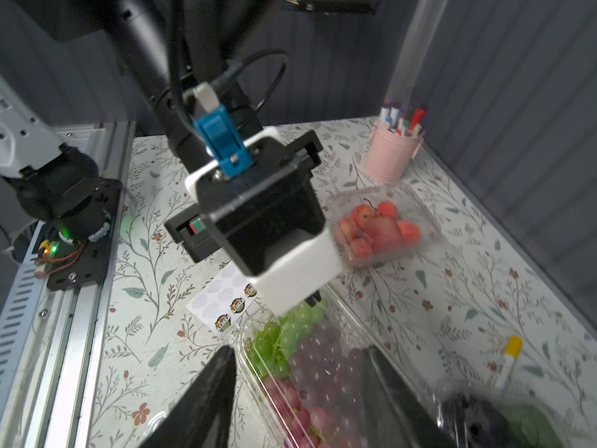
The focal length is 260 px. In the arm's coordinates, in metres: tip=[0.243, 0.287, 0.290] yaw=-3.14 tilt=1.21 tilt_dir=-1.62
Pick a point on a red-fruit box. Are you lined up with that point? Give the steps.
Red-fruit box: at (379, 227)
Going straight down, the gripper lands at: (273, 431)
Offset right in the image ≈ 0.155 m
Offset up in the image ≈ 0.251 m
Image right, in the arm's axes = (cos(yaw), sin(yaw)) = (cos(-3.14), sin(-3.14)) = (-1.000, -0.002)
Image up, in the arm's axes = (-sin(yaw), cos(yaw)) = (0.002, -1.000)
Move = offset right × image right + offset up × image up = 0.155 × (-1.000, -0.002) + 0.251 × (0.002, -1.000) = (-0.154, -0.251) m
Target = tip + move = (0.243, 0.287) + (-0.154, -0.251) = (0.089, 0.036) m
Length of the move = √((-0.154)² + (-0.251)²) = 0.294 m
Lined up (within 0.02 m)? 0.294 ≥ 0.02, so no
